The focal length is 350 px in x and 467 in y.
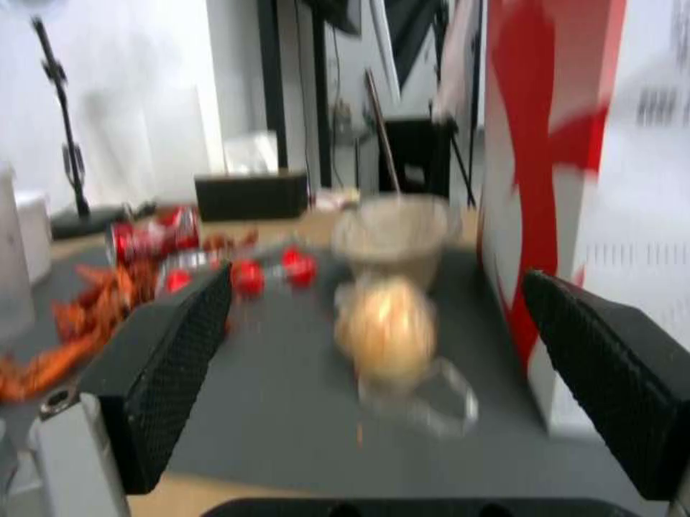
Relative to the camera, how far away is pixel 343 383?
0.952 ft

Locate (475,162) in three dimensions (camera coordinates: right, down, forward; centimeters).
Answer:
(98.1, -55.7, 264.9)

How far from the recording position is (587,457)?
0.215m

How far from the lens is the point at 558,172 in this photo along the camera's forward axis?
216 millimetres

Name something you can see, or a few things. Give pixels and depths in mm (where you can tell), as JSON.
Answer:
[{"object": "clear plastic bag", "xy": [392, 333]}, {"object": "bowl", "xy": [396, 238], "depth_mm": 448}]

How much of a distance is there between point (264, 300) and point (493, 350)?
0.261 m

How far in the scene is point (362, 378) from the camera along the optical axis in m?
0.281

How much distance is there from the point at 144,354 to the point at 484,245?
0.368 meters

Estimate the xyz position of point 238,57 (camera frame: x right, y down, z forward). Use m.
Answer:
(-0.281, -0.396, 0.900)

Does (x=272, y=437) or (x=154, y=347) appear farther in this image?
(x=272, y=437)

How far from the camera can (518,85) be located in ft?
0.868

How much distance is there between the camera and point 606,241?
19.7 cm

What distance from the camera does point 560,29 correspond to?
0.682ft

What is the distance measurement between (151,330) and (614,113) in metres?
0.224

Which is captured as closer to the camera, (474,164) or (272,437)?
(272,437)

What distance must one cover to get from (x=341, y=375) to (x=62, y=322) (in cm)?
31.1

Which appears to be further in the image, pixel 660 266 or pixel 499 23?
pixel 499 23

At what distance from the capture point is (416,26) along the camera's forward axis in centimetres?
122.9
